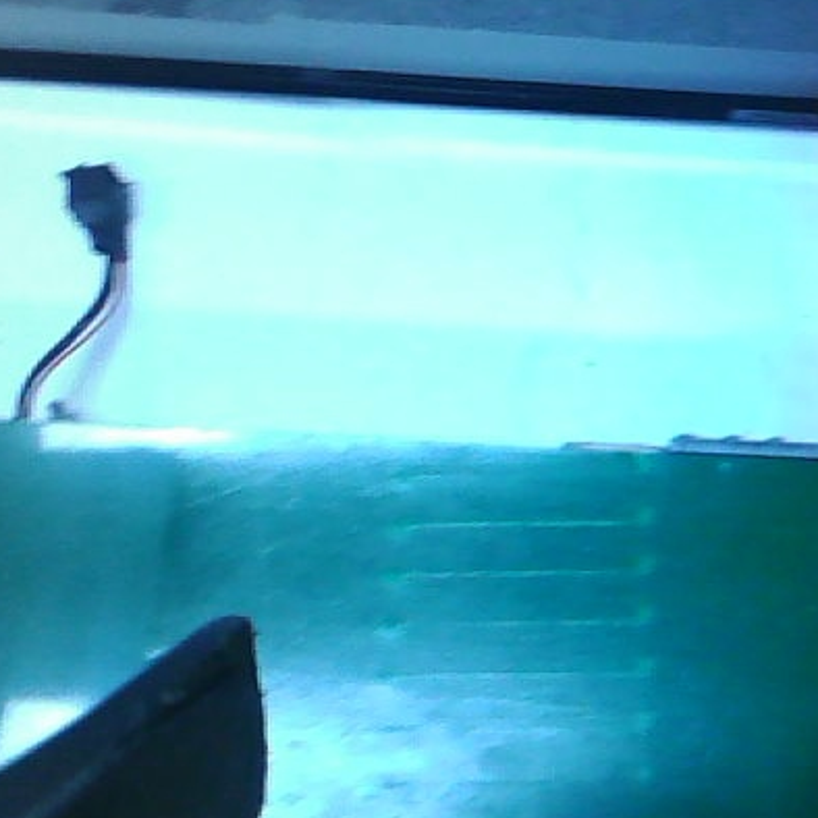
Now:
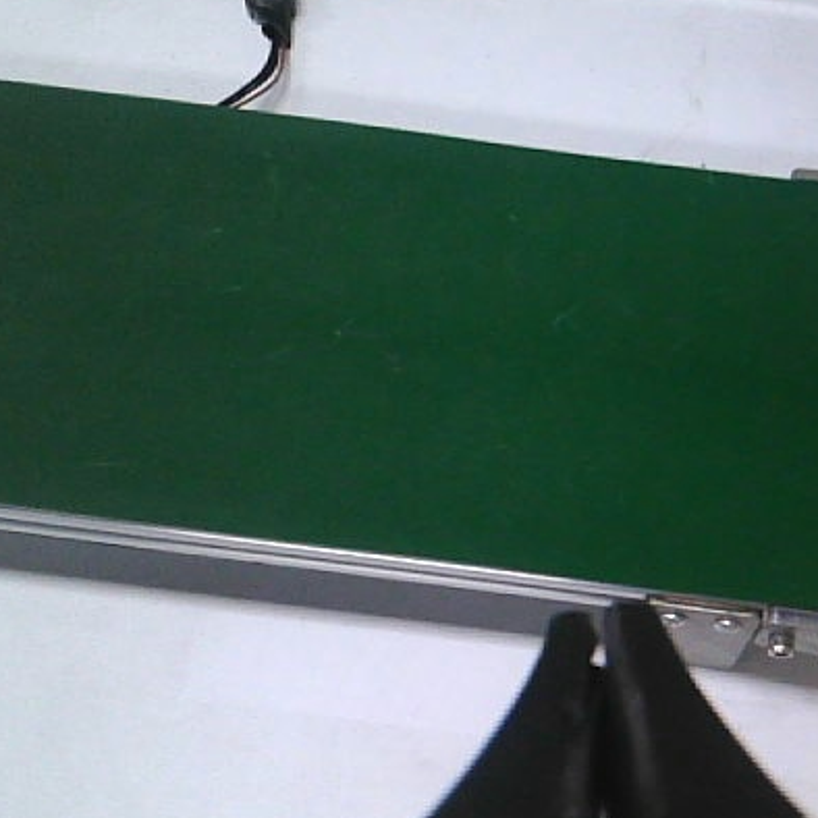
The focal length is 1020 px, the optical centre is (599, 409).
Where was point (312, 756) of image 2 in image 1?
out of view
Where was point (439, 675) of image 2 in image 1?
out of view
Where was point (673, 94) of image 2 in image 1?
[551, 280]
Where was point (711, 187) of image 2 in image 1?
[582, 471]
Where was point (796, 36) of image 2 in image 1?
[681, 196]
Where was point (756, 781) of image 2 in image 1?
on the gripper
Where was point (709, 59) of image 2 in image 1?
[588, 232]
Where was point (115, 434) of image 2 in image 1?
out of view
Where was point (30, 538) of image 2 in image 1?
out of view
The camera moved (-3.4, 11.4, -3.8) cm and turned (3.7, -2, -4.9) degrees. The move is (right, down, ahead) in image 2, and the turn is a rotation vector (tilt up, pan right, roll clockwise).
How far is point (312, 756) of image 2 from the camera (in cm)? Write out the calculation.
Match in image 1: out of view, so can't triangulate
Depth ≈ 32.8 cm
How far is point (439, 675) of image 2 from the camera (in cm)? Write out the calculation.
Match in image 1: out of view, so can't triangulate
Depth ≈ 34.0 cm
